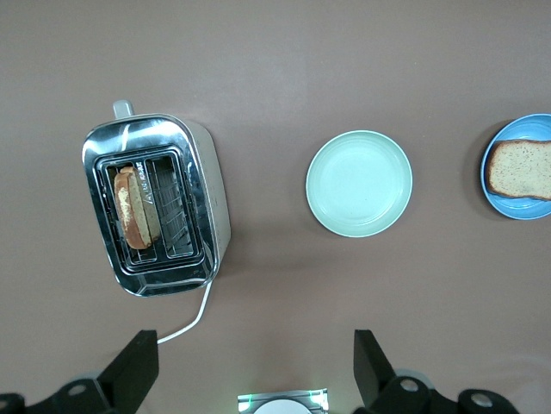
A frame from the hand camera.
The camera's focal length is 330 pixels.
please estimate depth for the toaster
roughly 43.5 cm

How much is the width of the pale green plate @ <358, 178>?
roughly 19.6 cm

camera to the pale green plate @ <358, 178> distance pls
roughly 62.8 cm

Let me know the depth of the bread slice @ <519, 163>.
roughly 61.5 cm

